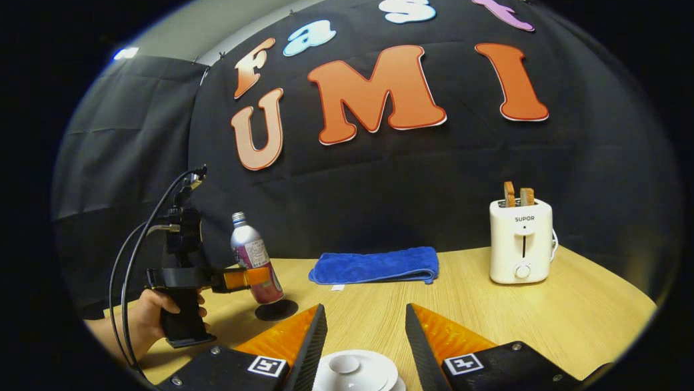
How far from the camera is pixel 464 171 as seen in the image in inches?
17.93

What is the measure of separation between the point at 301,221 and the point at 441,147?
0.48 meters

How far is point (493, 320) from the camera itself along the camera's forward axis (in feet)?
0.62

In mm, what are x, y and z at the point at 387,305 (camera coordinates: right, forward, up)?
(69, 319, -217)

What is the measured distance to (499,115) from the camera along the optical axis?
1.258ft

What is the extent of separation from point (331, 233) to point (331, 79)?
0.54 m

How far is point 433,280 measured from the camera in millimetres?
382

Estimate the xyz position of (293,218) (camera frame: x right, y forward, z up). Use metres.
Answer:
(-0.179, 0.683, -0.083)

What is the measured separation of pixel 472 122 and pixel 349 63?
0.40 meters

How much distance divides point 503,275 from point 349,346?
28.8cm

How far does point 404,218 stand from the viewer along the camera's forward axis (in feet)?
1.78

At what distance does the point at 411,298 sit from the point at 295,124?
615mm

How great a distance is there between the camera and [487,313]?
0.21 m

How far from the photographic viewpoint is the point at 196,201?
0.95 metres

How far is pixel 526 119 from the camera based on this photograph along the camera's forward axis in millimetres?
346

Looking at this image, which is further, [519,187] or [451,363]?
[519,187]

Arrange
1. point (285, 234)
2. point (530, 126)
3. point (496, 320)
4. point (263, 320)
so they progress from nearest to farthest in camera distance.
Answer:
point (496, 320)
point (263, 320)
point (530, 126)
point (285, 234)

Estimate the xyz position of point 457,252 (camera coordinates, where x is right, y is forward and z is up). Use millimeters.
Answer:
(297, 500, -170)

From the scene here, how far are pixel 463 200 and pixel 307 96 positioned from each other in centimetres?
56.5

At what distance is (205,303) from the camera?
1.264 ft

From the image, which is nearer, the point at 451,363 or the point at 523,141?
the point at 451,363

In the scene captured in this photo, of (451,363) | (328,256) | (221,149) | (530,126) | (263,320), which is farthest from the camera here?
(221,149)

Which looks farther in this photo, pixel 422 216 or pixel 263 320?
pixel 422 216
